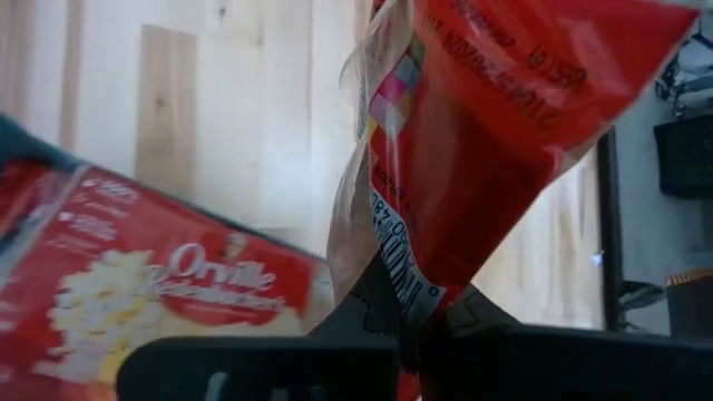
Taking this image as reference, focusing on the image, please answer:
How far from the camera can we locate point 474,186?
0.063 m

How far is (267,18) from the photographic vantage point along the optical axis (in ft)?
0.932

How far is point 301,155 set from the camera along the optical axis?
28.0 cm

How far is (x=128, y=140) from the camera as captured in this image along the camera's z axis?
0.738 feet

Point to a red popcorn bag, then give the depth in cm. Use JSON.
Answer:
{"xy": [489, 123], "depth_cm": 6.0}

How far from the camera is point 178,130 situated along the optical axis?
240 mm

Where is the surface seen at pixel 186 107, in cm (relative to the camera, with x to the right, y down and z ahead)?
(-11.7, -6.5, 24.5)

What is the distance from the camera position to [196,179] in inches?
9.46

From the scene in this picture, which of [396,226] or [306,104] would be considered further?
[306,104]

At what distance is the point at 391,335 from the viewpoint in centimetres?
6.0

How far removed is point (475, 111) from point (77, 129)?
244 millimetres

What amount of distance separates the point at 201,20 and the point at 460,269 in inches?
10.74

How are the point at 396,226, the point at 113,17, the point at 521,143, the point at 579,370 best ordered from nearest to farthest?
the point at 579,370 < the point at 521,143 < the point at 396,226 < the point at 113,17

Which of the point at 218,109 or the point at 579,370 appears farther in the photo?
the point at 218,109

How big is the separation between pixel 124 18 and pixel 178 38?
3.3 cm

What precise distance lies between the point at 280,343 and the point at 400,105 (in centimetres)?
6.1

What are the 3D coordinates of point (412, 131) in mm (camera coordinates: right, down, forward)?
(12, -15, 77)

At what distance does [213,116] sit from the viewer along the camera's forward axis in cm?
25.3
